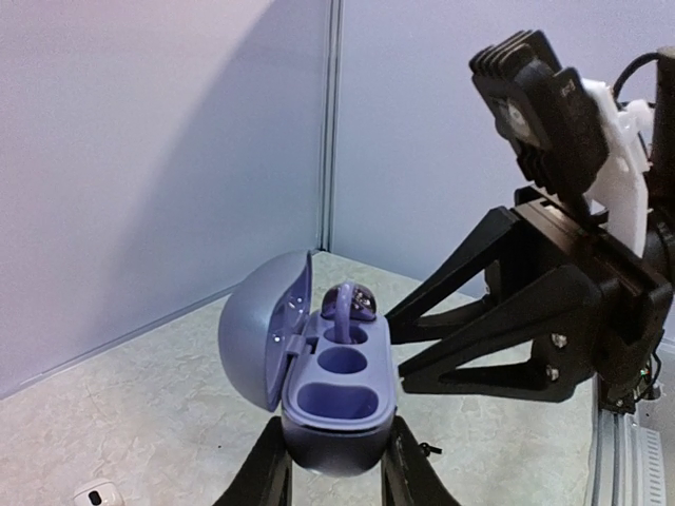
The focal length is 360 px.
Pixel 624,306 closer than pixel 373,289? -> yes
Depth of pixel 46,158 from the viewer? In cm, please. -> around 39.4 cm
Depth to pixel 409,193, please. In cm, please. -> around 85.4 cm
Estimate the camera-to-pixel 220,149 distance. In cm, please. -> around 66.8 cm
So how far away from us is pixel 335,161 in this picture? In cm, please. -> around 95.7 cm
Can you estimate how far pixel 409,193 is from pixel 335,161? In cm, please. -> around 23.0 cm
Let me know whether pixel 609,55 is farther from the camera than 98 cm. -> no
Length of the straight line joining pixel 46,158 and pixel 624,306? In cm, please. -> around 61.8 cm
